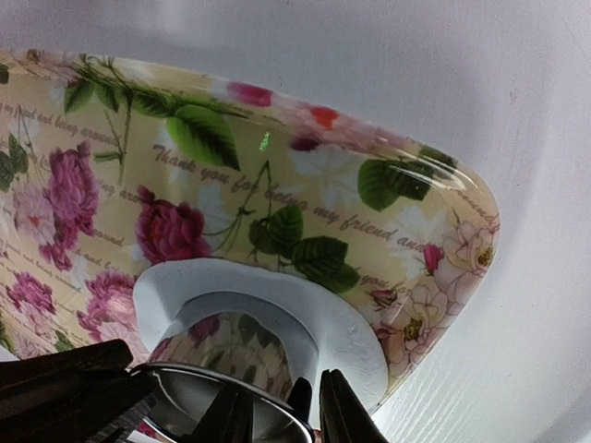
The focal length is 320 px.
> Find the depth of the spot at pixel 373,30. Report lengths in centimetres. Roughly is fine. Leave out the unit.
7
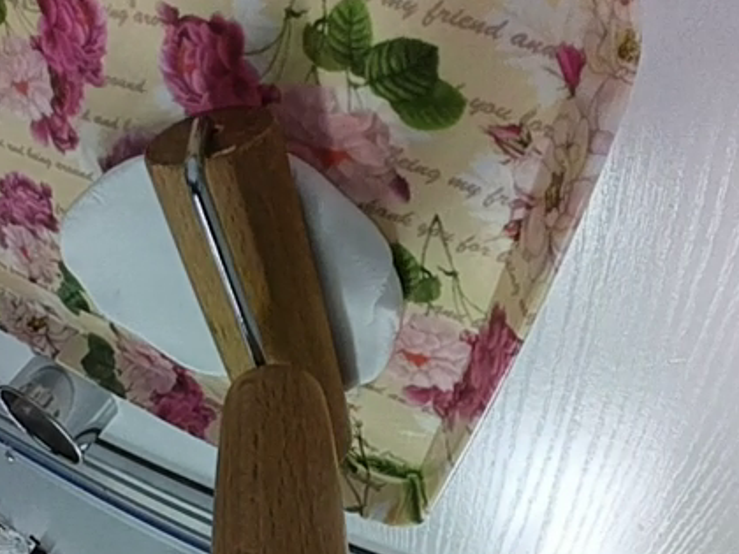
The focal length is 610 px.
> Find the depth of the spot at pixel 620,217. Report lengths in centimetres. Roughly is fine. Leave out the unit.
12
